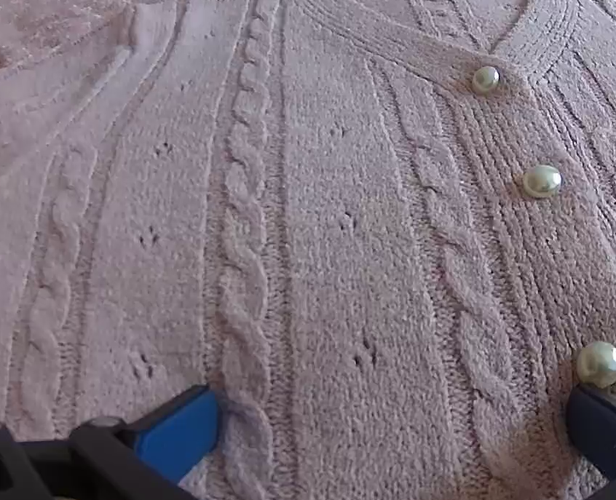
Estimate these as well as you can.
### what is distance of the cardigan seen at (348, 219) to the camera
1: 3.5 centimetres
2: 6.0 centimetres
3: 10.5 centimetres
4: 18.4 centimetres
4: 18.4 centimetres

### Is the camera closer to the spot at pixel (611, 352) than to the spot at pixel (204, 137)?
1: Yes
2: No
1: Yes

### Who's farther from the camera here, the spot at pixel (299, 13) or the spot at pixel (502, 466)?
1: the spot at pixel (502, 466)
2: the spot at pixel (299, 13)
2: the spot at pixel (299, 13)

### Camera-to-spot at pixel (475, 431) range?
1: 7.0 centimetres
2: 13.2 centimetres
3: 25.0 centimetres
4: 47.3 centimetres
2: 13.2 centimetres

